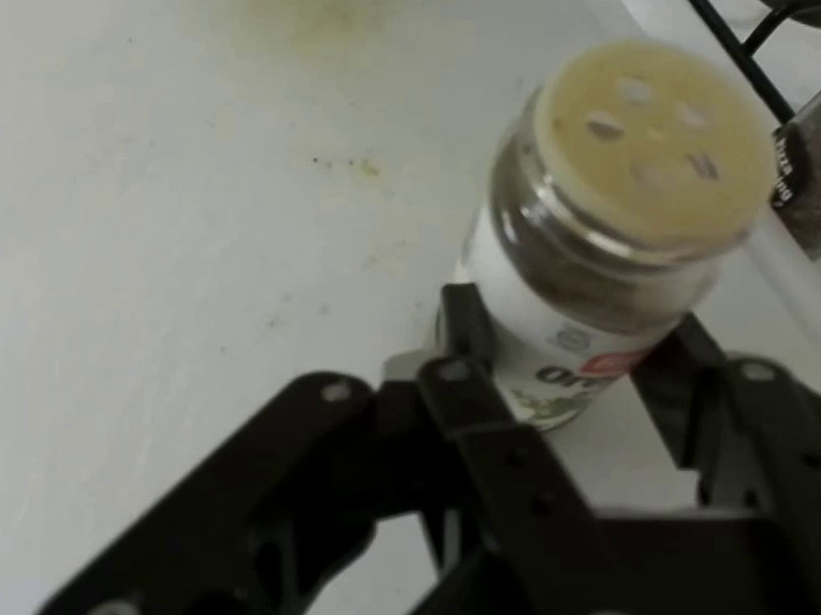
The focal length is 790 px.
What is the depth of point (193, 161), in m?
0.226
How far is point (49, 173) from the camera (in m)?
0.216
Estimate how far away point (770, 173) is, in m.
0.120
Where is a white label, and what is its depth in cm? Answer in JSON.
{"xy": [560, 357], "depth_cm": 14.1}
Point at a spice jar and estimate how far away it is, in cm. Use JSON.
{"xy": [632, 173], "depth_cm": 11.7}
